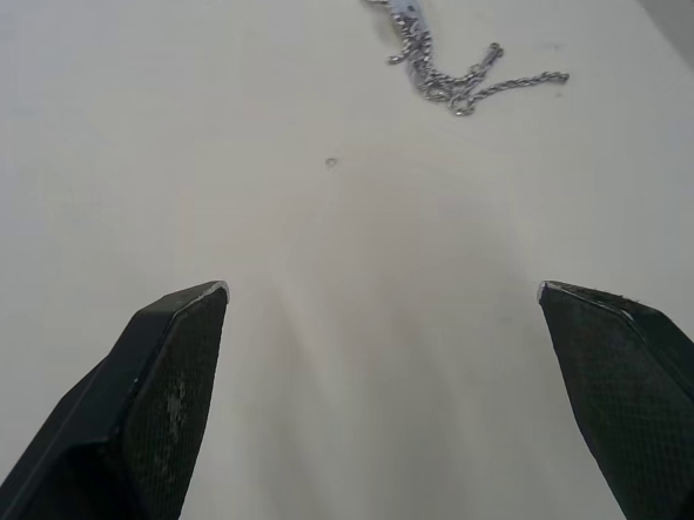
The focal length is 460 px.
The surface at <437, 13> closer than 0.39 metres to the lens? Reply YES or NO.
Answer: YES.
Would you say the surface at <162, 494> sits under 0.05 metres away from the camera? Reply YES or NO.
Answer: NO.
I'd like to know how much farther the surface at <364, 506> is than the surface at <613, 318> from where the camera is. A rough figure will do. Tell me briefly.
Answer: by 0.05 metres
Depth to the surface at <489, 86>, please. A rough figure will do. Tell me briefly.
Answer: Estimated at 0.17 metres.
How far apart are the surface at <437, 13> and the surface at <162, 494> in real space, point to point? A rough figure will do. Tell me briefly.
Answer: Close to 0.19 metres.
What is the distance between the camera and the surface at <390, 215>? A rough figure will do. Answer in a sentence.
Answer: It's about 0.16 metres away.
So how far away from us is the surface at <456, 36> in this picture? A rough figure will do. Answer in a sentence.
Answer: I'd say 0.18 metres.
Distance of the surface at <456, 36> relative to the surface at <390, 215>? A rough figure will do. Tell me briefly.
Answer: Roughly 0.08 metres.
